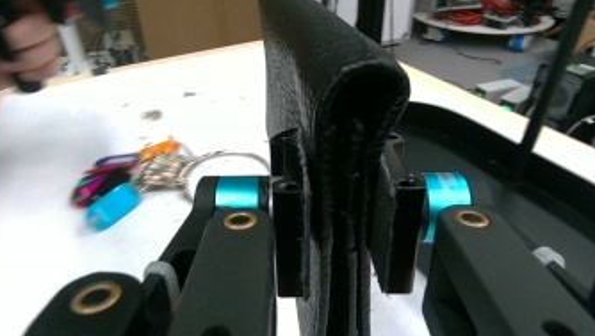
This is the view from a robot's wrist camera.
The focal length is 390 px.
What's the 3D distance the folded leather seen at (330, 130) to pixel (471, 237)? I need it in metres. Approximately 0.04 m
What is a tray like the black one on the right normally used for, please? Holding or carrying items
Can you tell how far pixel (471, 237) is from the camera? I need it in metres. Approximately 0.07 m
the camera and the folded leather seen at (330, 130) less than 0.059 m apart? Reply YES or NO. NO
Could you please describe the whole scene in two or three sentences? A gripper with black jaws and bright blue parts is holding a folded black item with a leathery texture above a white surface. A bunch of colourful items with a metal ring lies to the left, and a black tray sits to the right. Part of a blurry hand is visible at the upper left, with a cluttered room in the background.
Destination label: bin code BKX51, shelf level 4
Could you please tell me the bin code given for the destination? BKX51
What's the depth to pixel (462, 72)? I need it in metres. Approximately 2.29 m
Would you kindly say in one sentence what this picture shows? The picture shows a gripper holding a folded black leathery item over a white work surface.
